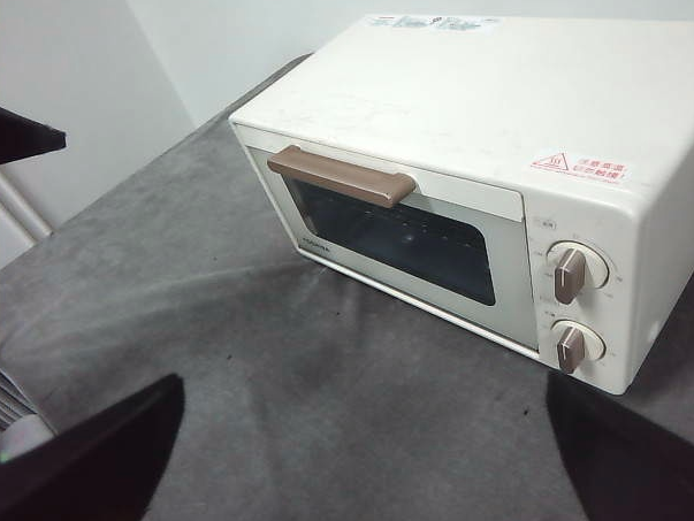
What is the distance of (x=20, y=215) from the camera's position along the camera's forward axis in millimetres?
1325

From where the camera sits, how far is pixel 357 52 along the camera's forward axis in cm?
49.9

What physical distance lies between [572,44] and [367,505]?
0.384m

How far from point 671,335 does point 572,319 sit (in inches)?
5.60

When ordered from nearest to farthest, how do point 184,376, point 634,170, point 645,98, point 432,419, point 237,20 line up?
point 634,170 → point 645,98 → point 432,419 → point 184,376 → point 237,20

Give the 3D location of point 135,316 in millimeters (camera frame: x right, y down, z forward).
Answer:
(-256, 68, 639)

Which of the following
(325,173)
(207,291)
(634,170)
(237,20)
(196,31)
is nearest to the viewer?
(634,170)

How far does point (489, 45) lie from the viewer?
0.428 metres

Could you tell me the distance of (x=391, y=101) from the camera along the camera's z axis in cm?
41.0

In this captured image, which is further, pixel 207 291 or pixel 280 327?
pixel 207 291

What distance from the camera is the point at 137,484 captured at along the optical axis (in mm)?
103

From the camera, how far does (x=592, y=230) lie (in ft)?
0.917

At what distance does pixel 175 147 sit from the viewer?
3.105 feet

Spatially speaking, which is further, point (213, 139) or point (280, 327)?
point (213, 139)

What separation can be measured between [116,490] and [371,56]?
0.455m

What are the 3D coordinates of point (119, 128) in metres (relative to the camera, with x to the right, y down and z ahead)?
(-0.602, -0.350, 1.404)

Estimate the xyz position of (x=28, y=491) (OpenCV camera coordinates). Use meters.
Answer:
(-0.045, 0.033, 0.075)

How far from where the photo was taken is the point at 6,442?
21.74 inches

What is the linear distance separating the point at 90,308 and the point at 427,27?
1.723 feet

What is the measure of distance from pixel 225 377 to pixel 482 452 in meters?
0.266

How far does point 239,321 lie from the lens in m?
0.582

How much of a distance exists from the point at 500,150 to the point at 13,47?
126.9 centimetres

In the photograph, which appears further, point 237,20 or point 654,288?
point 237,20
